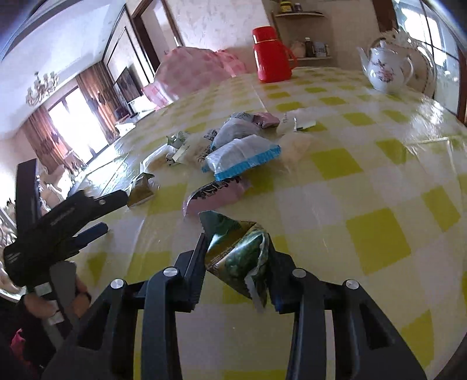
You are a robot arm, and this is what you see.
### Exceeds 41 mm in width: the pink packet?
1. Yes
2. No
2. No

### What would the pink packet measure tip to tip?
1. 75 mm
2. 35 mm
1. 75 mm

### Nearer to camera: the yellow-checked tablecloth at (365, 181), or the red thermos jug?
1. the yellow-checked tablecloth
2. the red thermos jug
1. the yellow-checked tablecloth

### Distance of the red thermos jug at (271, 55) relative to the yellow-checked tablecloth?
1. 968 mm
2. 599 mm
2. 599 mm

